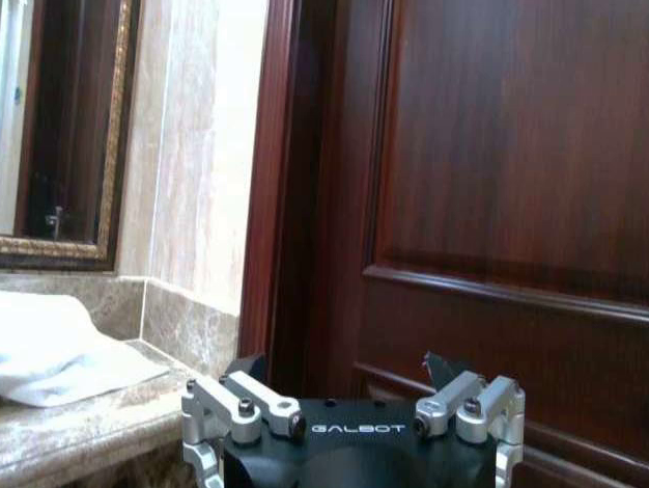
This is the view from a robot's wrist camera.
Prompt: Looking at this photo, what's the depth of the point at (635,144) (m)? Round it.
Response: 0.41 meters.

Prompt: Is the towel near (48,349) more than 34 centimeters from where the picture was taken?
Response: yes

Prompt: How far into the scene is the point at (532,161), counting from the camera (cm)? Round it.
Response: That's 48 centimeters.

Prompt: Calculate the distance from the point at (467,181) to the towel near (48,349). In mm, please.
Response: Close to 693 millimeters.

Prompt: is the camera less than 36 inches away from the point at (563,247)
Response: yes

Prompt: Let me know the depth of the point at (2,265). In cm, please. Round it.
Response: The camera is 65 centimeters from the point at (2,265).

